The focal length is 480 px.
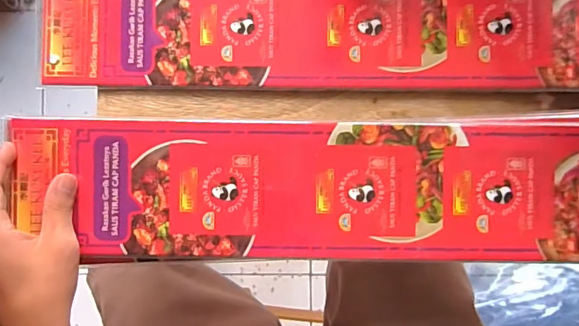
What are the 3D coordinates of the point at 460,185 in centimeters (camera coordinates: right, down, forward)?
(13.6, 1.9, 39.7)

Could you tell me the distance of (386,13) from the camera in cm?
43.3

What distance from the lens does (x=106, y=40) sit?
41.7 cm

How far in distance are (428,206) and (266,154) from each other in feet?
0.449

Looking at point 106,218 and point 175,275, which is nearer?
point 106,218

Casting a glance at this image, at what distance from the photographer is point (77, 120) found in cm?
37.8

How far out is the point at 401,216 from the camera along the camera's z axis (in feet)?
1.284

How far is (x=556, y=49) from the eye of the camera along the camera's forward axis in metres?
0.440

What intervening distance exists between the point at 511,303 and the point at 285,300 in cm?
49.8

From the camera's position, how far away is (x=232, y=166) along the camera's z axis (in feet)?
1.263

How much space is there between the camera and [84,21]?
0.419m

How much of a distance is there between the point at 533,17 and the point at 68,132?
0.405m

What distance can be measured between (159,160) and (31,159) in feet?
0.340

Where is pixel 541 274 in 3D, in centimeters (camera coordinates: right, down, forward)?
(54.8, 24.6, 107.5)

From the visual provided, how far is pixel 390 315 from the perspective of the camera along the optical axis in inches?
19.27

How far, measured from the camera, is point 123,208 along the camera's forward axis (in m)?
0.375

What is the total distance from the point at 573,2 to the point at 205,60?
318 millimetres

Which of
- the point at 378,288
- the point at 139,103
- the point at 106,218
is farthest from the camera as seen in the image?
the point at 378,288

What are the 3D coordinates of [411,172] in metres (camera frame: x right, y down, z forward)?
(0.097, 0.009, 0.395)

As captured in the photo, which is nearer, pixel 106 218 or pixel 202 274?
pixel 106 218

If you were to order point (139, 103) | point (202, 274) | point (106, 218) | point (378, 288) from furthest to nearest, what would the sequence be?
point (202, 274) > point (378, 288) > point (139, 103) > point (106, 218)

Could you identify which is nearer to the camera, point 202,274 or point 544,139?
point 544,139

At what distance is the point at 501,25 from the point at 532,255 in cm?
19.8
